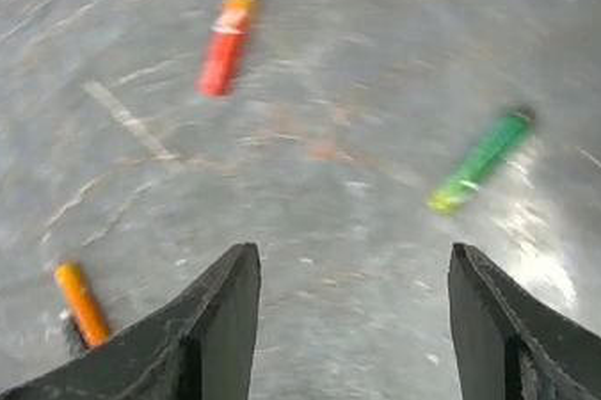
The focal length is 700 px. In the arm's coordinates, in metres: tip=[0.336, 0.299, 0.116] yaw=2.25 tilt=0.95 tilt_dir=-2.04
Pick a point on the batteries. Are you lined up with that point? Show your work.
Batteries: pixel (482, 160)
Spot straight below the gripper: (498, 215)
Offset right in the picture ≈ -0.005 m
Offset up in the picture ≈ 0.019 m
Picture right, in the arm's axes = (cos(yaw), sin(yaw)) = (cos(2.25), sin(2.25)) = (-0.628, 0.778)
Picture up, in the arm's axes = (-sin(yaw), cos(yaw)) = (-0.778, -0.628)
Move = offset right × picture right + offset up × picture up = -0.005 × (-0.628, 0.778) + 0.019 × (-0.778, -0.628) = (-0.012, -0.016) m
Target = tip + move = (0.336, 0.299) + (-0.012, -0.016) = (0.324, 0.283) m
Distance to move = √((-0.012)² + (-0.016)²) = 0.02000 m
Lined up (within 0.02 m)? 0.02000 ≥ 0.02, so no
